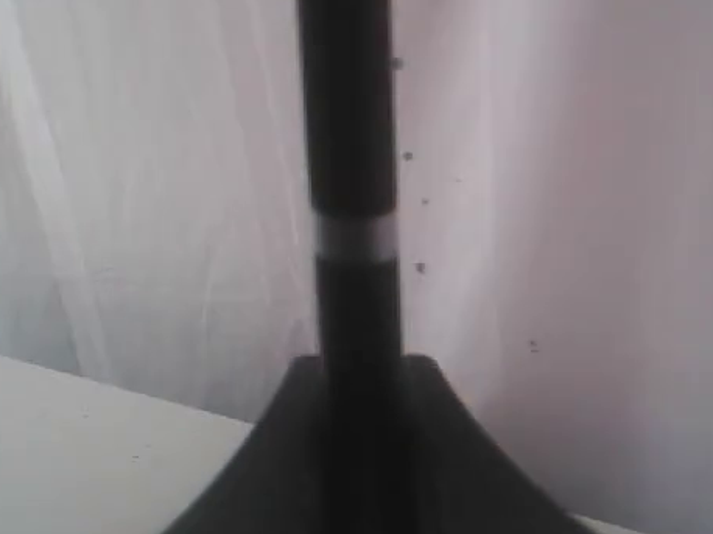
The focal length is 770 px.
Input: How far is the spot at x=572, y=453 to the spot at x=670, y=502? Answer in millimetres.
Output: Approximately 84mm.
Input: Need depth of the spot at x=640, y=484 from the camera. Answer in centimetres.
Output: Close to 67cm.
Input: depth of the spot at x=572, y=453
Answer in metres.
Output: About 0.69m.
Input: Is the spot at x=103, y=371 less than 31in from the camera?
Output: no
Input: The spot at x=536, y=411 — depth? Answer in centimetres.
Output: Roughly 69cm.
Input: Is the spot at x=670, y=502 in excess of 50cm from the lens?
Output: yes
